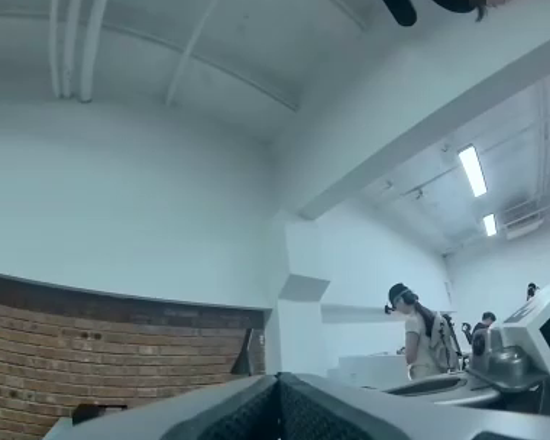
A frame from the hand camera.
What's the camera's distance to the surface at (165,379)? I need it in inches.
~36.5in
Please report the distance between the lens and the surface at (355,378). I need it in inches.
~53.8in
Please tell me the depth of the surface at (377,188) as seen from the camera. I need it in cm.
~289.9cm
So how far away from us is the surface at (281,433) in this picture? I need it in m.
~0.075m
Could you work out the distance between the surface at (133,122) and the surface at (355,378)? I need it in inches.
~104.2in
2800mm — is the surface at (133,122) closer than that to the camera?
yes
